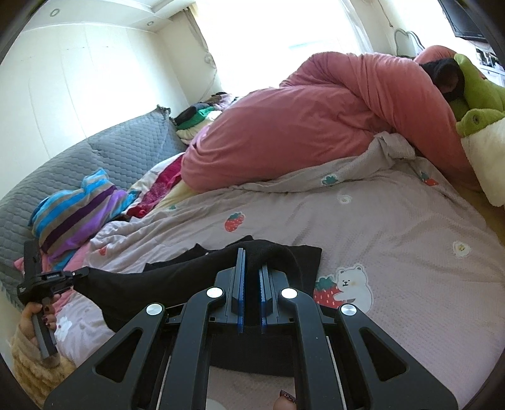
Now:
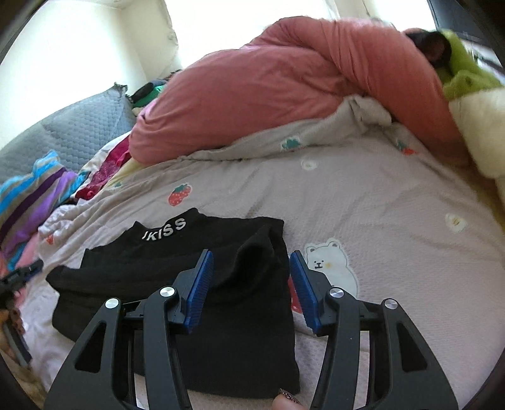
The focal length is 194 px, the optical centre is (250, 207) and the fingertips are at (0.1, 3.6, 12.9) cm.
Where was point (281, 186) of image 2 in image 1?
[321, 218]
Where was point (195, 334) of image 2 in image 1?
[241, 334]
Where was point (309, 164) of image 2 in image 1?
[344, 199]
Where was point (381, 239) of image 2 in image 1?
[395, 264]
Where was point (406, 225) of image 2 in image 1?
[418, 252]
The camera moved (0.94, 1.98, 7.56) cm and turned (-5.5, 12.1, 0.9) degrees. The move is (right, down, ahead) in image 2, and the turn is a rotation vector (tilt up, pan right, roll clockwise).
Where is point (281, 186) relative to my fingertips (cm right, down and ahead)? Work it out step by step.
Match in image 1: (321, 218)
Lens distortion: too large to triangulate
Depth ≈ 32.0 cm
Right of the camera = (x - centre x) · depth / focal length = (281 - 250) · 32.0 / 194 = 5.1 cm
Down from the camera = (y - centre y) · depth / focal length = (186 - 207) · 32.0 / 194 = -3.5 cm
Offset = (right, down, depth) - fingertips = (5.1, -3.5, 32.0) - (0.1, 3.6, 12.9) = (5.0, -7.1, 19.1) cm
If I closed now, would that point be between the fingertips? no
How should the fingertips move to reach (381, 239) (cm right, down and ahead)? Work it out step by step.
Match in image 1: (395, 264)
Lens distortion: too large to triangulate
Depth ≈ 18.4 cm
Right of the camera ≈ 15.0 cm
Down from the camera ≈ 3.8 cm
Offset = (right, down, depth) - fingertips = (15.0, 3.8, 18.4) - (0.1, 3.6, 12.9) = (14.9, 0.2, 5.5) cm
If I closed now, would that point be between the fingertips? no
